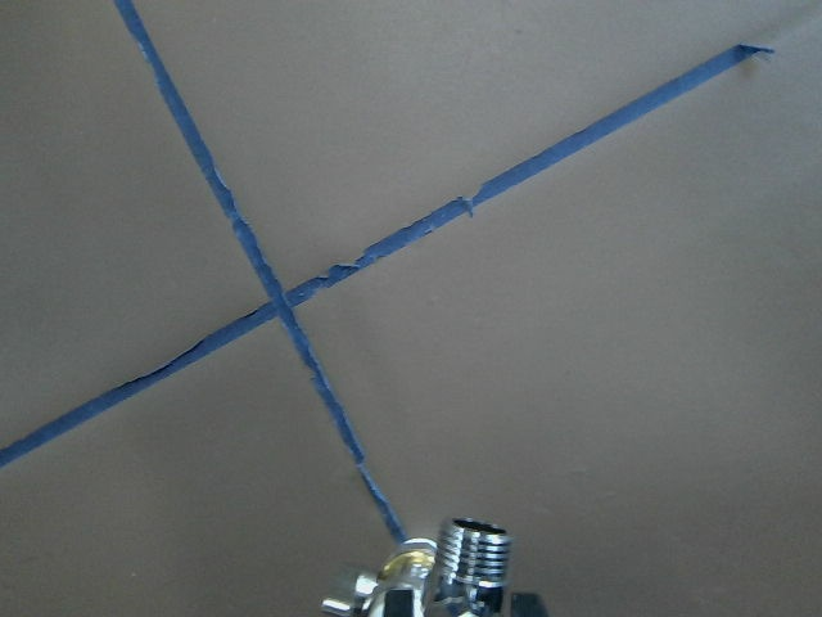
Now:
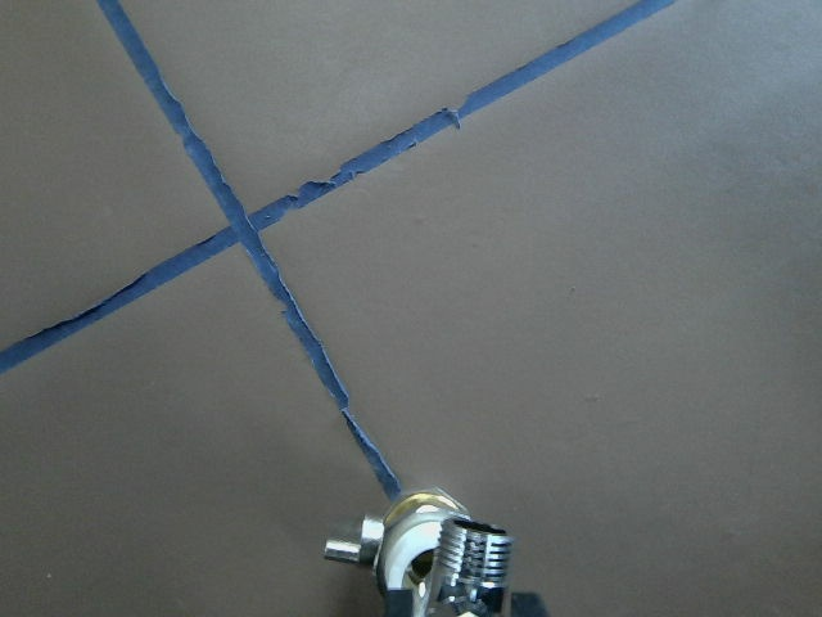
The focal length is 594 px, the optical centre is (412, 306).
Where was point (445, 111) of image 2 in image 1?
[460, 199]
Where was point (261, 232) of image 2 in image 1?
[295, 308]
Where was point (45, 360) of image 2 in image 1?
[126, 408]
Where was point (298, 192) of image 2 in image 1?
[327, 273]
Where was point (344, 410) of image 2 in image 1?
[360, 466]
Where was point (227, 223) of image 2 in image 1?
[268, 299]
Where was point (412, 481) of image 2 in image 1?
[414, 532]
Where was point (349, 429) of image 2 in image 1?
[363, 483]
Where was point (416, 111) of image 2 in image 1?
[435, 199]
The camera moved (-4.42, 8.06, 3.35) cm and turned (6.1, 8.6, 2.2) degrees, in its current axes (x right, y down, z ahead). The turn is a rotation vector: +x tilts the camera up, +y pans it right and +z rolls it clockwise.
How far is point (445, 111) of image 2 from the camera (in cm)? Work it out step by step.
In image 1: (460, 199)
Lens distortion: small
Corrected for the turn = (460, 199) rotated by (-6.1, -8.6, -2.2) degrees = (368, 263)
Shift in y = 263 - 111 = 152 px
Pixels from centre = 263 - 306 = -43 px
Depth = (focal length · move down - pixels from centre · move ahead) / shift = (594 · 8.06 - (-43) · 3.35) / 152 = (4787.64 - (-144.05)) / 152 = 4931.69 / 152 = 32.4 cm
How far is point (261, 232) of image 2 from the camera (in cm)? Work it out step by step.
In image 1: (295, 308)
Lens distortion: small
Corrected for the turn = (295, 308) rotated by (-6.1, -8.6, -2.2) degrees = (199, 380)
Shift in y = 380 - 232 = 148 px
Pixels from centre = 380 - 306 = 74 px
Depth = (focal length · move down - pixels from centre · move ahead) / shift = (594 · 8.06 - 74 · 3.35) / 148 = (4787.64 - 247.9) / 148 = 4539.74 / 148 = 30.7 cm
